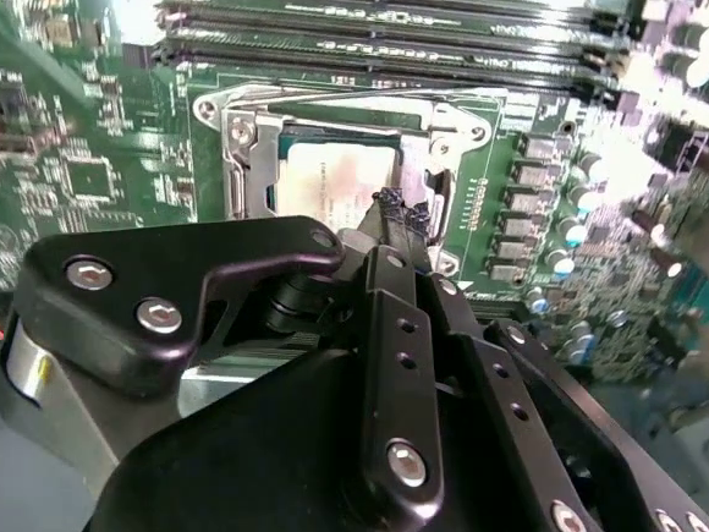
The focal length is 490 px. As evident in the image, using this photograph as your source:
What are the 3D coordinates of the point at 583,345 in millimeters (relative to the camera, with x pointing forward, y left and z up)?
(215, -102, -35)

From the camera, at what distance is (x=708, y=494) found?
0.171 metres

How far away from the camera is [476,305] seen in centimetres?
21.0

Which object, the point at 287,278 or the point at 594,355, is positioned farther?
the point at 594,355

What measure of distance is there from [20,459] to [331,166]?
6.27 inches

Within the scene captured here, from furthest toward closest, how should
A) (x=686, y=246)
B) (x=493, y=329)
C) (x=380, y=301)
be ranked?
(x=686, y=246), (x=493, y=329), (x=380, y=301)

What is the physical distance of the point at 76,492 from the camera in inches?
6.77

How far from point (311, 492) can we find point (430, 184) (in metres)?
0.135

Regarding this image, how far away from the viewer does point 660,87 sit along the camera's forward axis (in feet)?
0.535

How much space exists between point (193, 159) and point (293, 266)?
0.093 meters

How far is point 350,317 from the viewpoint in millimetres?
106

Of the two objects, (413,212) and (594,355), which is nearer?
(413,212)

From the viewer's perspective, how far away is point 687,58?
0.155m

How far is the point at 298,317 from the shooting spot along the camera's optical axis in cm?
10.9

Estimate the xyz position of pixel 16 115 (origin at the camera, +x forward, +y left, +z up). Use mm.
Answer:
(161, 114, 51)

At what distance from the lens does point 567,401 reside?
0.102 meters

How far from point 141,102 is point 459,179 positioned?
11.5 cm

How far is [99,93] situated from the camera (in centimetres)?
16.1

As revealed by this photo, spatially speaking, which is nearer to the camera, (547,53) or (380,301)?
(380,301)

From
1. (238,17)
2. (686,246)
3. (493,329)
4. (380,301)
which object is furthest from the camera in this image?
(686,246)

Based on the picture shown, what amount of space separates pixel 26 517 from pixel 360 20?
0.646 ft

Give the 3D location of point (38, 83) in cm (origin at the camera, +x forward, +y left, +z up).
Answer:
(15.9, 10.5, 6.1)

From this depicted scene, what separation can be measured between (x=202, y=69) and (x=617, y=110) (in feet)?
0.435
